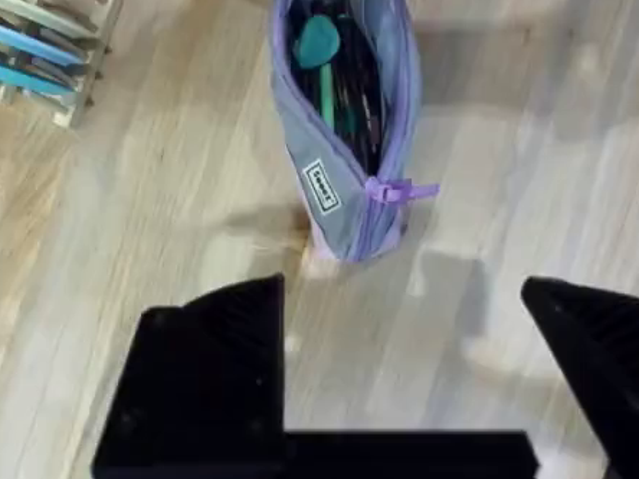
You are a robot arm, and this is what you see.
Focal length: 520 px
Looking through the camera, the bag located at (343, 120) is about 0.423 m away.
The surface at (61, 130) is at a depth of 0.462 m.
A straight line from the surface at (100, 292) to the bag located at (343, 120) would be 0.260 m long.
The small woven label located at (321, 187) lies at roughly 0.401 m from the camera.
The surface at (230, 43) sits 0.459 m from the camera.
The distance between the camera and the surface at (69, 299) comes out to 0.457 m.
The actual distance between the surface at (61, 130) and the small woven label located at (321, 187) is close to 0.250 m.
